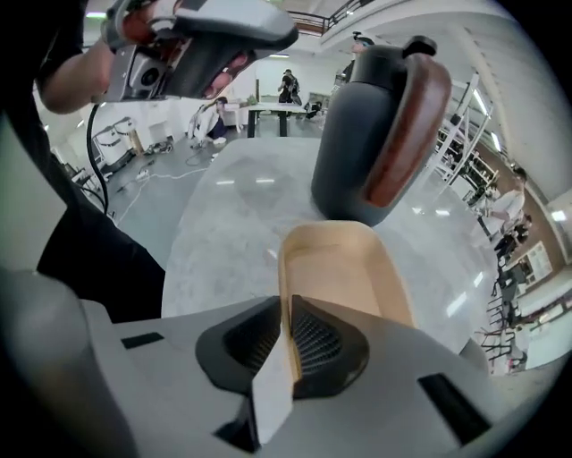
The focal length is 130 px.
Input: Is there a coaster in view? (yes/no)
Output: no
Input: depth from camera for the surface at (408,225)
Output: 8.4 inches
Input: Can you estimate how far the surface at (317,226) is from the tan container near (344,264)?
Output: 2.1 inches
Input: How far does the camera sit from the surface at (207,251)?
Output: 6.2 inches
